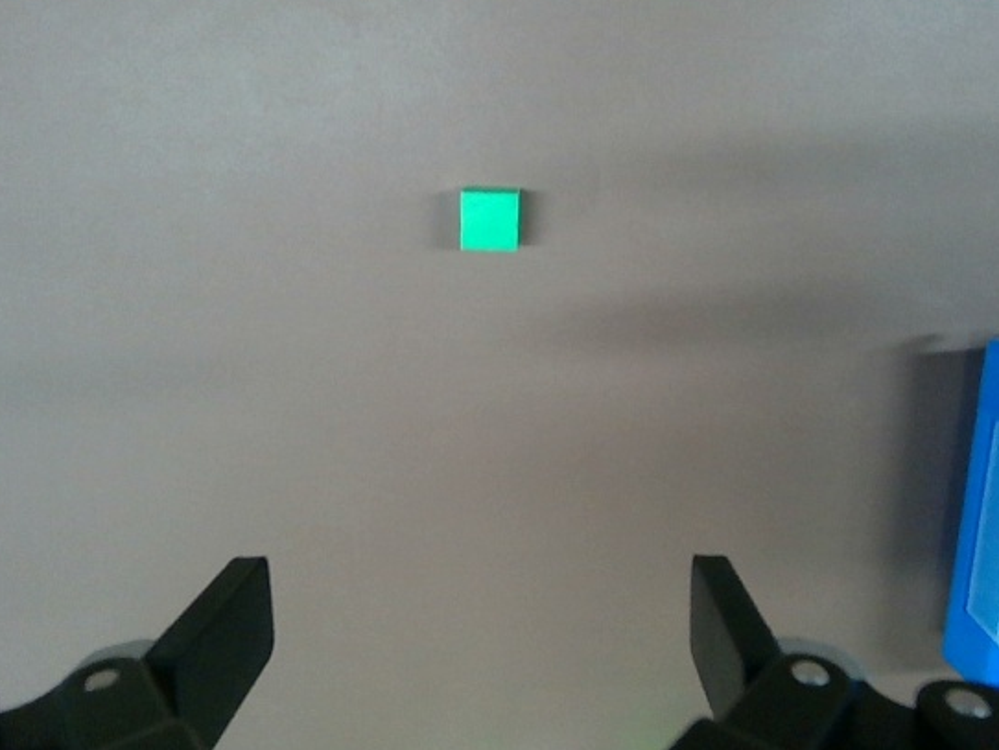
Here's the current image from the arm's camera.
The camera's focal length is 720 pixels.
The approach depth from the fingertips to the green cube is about 28.3 cm.
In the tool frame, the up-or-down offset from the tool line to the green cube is 11.3 cm up.
